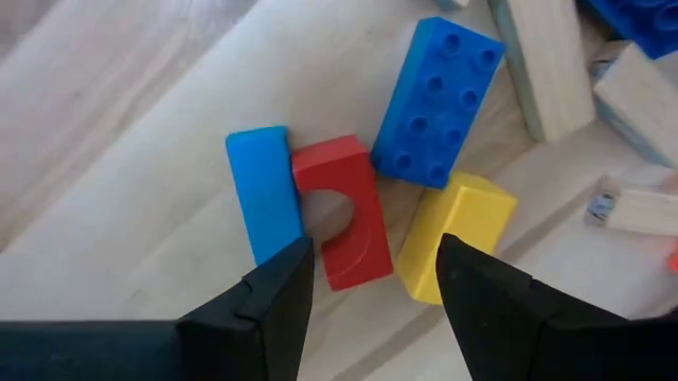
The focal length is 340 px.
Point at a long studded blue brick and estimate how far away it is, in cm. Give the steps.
Location: (452, 58)
Edge pixels: (402, 178), (464, 29)
Size in pixels = sqrt((464 - 402)^2 + (178 - 29)^2) = 161 px
Real size ≈ 6.1 cm
Distance = focal length * real size / size in pixels = 340 * 6.1 / 161 = 12.9 cm
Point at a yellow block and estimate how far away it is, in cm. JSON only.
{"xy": [464, 211], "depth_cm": 14.7}
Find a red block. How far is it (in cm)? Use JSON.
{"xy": [331, 163], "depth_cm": 12.8}
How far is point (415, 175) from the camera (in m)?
0.145
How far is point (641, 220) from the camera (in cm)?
18.7
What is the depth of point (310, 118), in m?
0.149
